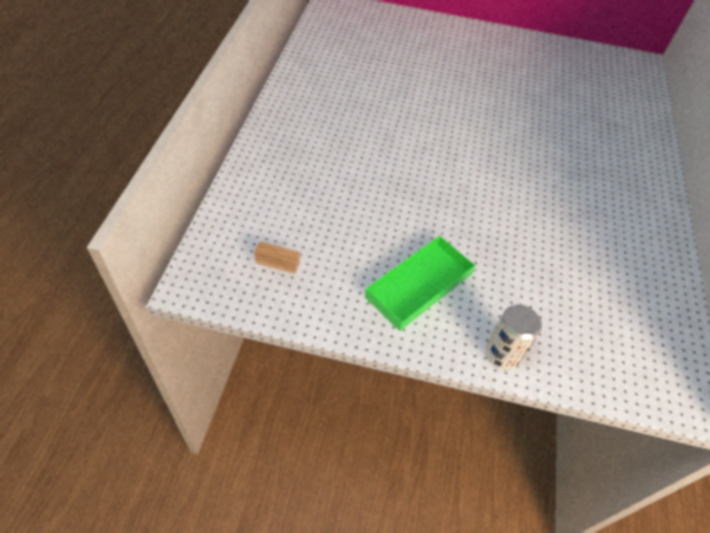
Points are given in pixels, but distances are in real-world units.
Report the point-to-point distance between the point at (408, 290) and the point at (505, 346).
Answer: 22 cm
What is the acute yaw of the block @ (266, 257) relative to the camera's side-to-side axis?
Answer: 16 degrees
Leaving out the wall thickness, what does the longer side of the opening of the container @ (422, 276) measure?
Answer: 20 cm
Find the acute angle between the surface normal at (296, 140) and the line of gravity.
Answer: 0 degrees
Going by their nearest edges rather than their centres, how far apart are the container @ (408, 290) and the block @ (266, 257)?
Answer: 14 cm
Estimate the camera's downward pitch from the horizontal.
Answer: 54 degrees
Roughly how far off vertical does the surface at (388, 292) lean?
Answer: 89 degrees
